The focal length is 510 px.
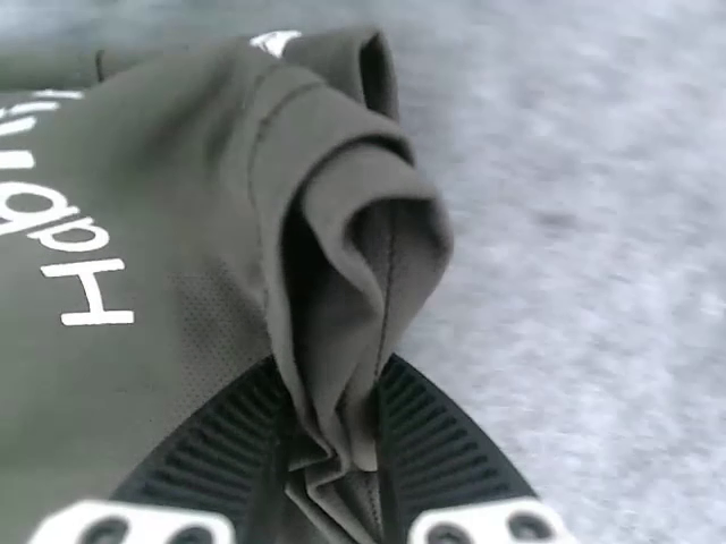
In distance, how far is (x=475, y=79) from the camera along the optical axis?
0.398ft

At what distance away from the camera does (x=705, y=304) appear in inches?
5.24

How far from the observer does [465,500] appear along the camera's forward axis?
8.1 cm

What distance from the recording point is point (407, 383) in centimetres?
11.3

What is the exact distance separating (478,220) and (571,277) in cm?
2.9

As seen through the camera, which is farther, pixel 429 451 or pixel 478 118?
pixel 478 118

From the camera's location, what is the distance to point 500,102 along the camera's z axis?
12.2 centimetres

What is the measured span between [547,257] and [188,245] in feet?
0.293

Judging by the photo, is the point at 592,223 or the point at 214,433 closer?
the point at 214,433

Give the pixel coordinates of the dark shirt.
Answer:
(228, 261)

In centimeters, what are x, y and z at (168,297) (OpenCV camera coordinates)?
(-5.0, 0.6, 12.6)

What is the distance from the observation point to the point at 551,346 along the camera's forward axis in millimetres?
137

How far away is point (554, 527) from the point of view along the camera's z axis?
0.238ft

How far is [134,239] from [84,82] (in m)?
0.036

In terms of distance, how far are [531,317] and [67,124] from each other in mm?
120

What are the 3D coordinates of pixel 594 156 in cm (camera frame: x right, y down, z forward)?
(5.4, -2.8, 12.5)

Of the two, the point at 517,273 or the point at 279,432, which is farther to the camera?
the point at 517,273

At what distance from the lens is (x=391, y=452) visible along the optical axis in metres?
0.093
